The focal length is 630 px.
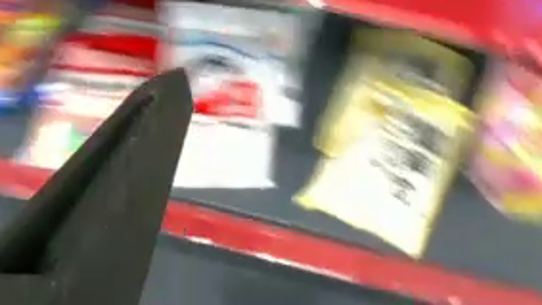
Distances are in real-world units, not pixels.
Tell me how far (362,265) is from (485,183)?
0.164 m

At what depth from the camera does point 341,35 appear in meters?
0.824

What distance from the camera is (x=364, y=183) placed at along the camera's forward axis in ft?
2.256

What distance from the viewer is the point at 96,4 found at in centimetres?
84.4

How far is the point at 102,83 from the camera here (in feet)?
2.453

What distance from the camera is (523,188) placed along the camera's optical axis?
2.112 ft

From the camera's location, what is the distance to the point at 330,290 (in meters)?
1.084

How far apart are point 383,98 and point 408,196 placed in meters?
0.127

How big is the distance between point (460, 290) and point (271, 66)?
1.085ft

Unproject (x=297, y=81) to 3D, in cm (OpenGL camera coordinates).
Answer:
(3.7, 8.7, -78.6)

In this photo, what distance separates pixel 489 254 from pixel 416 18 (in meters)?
0.425

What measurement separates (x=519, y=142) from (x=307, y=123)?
25.9cm

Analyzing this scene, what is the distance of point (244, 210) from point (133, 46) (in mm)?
235

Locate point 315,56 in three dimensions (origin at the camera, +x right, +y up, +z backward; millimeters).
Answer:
(60, 122, -810)

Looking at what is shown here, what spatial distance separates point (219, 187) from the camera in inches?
28.16

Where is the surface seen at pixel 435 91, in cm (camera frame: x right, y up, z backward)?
(20.4, 7.4, -75.2)

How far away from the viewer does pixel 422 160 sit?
0.701 meters

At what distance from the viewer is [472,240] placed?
67.7 cm
